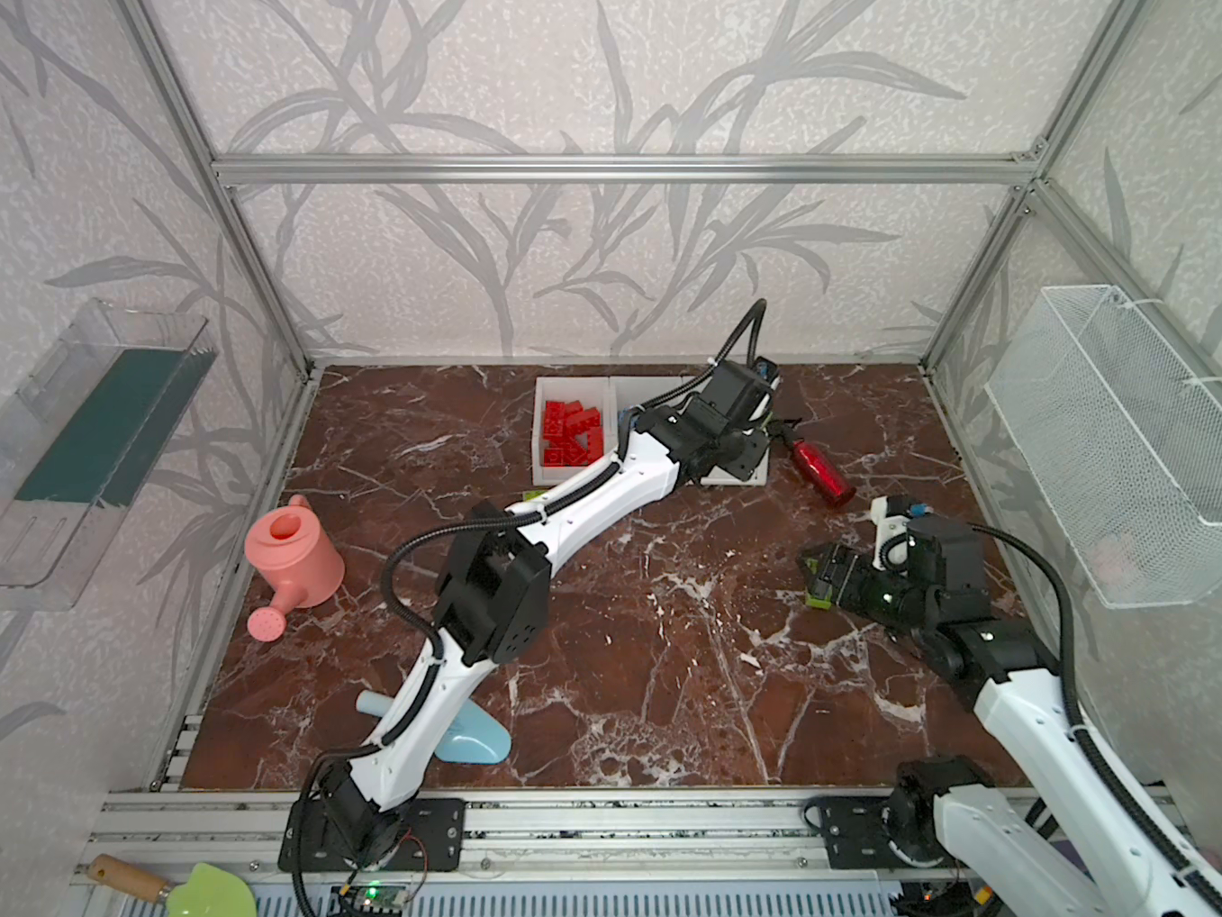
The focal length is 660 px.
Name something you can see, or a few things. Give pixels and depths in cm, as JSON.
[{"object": "white wire basket", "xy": [1181, 500], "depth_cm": 61.9}]
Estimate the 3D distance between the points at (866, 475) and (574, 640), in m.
0.541
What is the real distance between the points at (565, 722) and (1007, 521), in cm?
77.2
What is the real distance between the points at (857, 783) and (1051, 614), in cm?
42.5
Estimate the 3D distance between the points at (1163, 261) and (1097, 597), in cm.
40.7
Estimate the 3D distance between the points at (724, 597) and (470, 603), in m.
0.462
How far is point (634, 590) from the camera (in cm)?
94.5
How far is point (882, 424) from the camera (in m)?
1.141
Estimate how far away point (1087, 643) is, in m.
0.905
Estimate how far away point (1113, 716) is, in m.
0.861
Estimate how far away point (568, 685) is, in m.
0.862
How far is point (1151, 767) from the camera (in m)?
0.806
